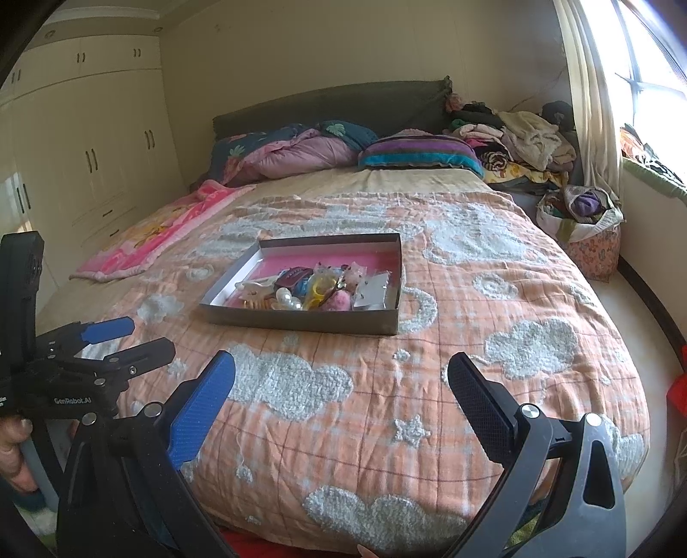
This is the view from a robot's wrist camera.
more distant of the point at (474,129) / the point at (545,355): The point at (474,129).
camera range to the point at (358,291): 35.0 centimeters.
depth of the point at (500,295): 34.8 centimeters.
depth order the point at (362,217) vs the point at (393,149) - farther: The point at (393,149).
